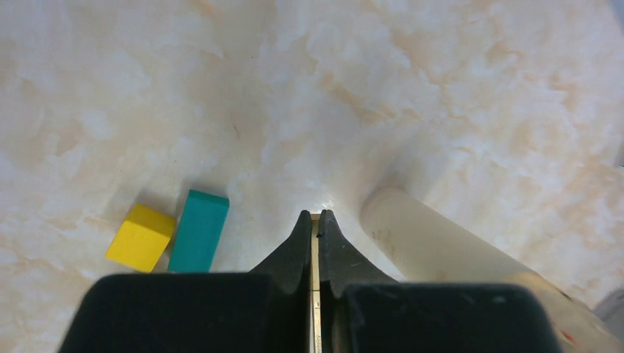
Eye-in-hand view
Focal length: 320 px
Of pixel 599,187 and pixel 280,182, the one sitting further away is pixel 599,187.
From the lens, pixel 388,30 is about 0.20 m away.
Straight-line distance, pixel 502,262 to pixel 388,30: 0.15 m.
